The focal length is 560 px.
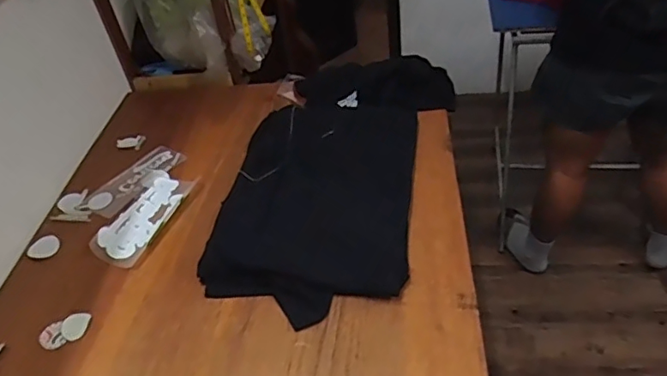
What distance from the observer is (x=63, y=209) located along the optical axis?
1257 millimetres

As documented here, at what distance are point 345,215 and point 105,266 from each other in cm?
48.5

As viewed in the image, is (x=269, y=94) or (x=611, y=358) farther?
(x=611, y=358)

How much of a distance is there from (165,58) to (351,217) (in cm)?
88.9

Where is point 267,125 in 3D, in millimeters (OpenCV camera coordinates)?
(-157, -149, 1337)

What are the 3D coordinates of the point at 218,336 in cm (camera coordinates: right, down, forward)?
(-19.7, 25.3, 95.5)

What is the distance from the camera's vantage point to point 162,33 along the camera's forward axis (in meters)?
1.572

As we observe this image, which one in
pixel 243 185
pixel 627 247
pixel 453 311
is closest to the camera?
pixel 453 311

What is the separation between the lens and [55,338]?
98.7 centimetres

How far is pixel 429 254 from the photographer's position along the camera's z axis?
1.060 meters

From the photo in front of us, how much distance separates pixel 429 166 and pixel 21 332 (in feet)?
2.894

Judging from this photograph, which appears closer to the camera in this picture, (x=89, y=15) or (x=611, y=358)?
(x=89, y=15)

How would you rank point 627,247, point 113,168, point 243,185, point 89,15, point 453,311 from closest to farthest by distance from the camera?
point 453,311, point 243,185, point 113,168, point 89,15, point 627,247

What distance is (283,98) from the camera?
58.81 inches

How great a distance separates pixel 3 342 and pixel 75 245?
9.36 inches

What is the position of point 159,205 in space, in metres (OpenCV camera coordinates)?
(-0.384, 0.039, 1.236)

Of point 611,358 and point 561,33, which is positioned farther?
point 611,358

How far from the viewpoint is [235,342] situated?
0.940 meters

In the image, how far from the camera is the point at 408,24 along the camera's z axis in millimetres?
2717

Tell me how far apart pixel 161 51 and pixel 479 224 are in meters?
1.301

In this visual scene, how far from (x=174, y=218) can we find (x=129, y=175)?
0.717ft

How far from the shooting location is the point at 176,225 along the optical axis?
3.831ft

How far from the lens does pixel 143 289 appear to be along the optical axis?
3.423 feet
